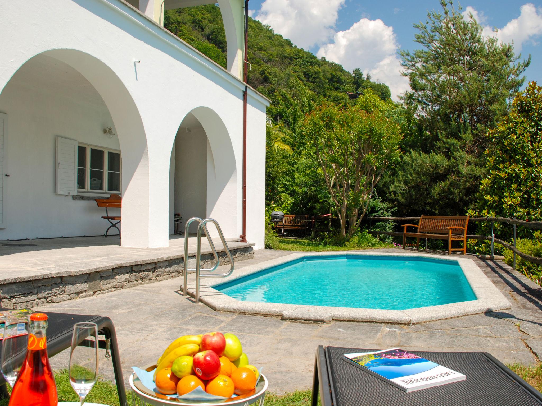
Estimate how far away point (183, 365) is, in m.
1.220
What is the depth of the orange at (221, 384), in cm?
119.6
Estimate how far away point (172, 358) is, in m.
1.298
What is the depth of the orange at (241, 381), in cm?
124.2
